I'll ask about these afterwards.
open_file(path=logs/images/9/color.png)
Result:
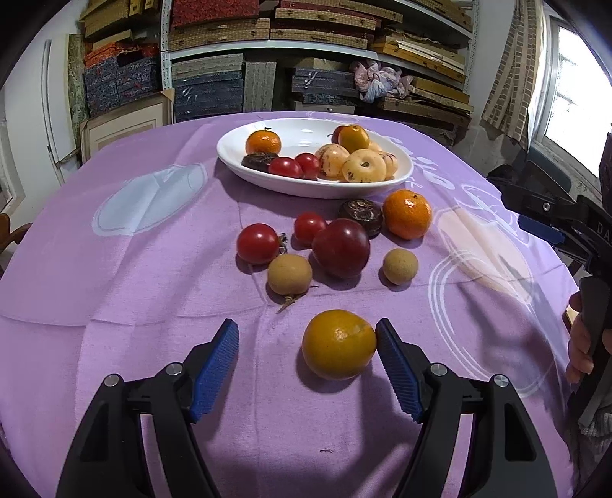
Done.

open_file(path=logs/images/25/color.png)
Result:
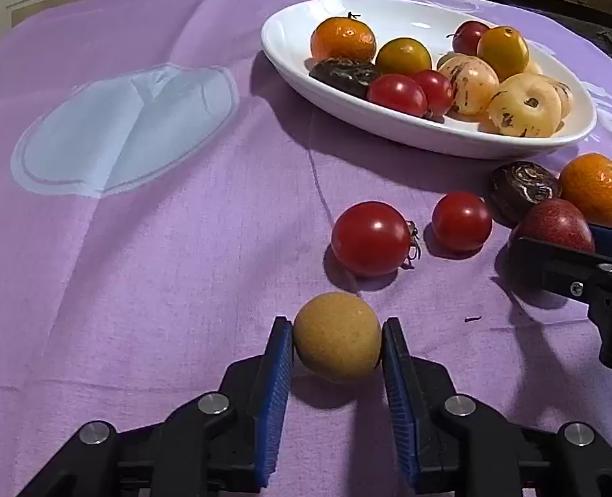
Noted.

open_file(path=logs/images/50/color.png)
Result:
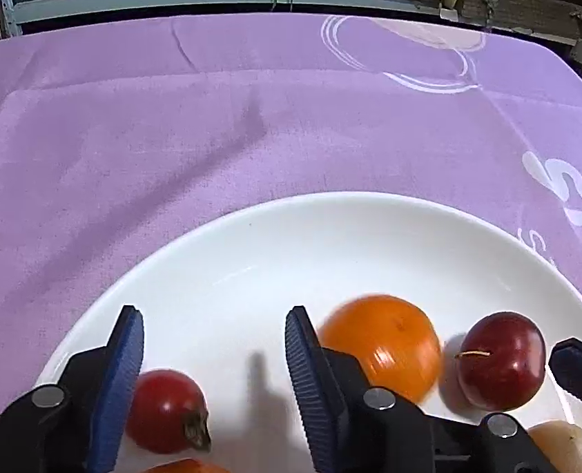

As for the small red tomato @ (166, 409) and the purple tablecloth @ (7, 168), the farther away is the purple tablecloth.
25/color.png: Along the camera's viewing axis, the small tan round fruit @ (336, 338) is 4.4 inches out.
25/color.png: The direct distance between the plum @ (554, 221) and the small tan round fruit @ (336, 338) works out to 4.1 inches.
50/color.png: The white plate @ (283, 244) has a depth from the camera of 6.9 inches.
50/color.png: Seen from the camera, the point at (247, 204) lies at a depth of 8.8 inches.
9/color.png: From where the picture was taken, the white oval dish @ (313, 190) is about 7.9 inches away.
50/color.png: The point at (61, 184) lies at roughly 8.5 inches from the camera.
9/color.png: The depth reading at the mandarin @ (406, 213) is 7.3 inches.
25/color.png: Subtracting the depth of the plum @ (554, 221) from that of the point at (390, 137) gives 2.3 inches.
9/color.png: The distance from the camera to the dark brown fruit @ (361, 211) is 7.7 inches.
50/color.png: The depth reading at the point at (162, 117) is 10.2 inches.
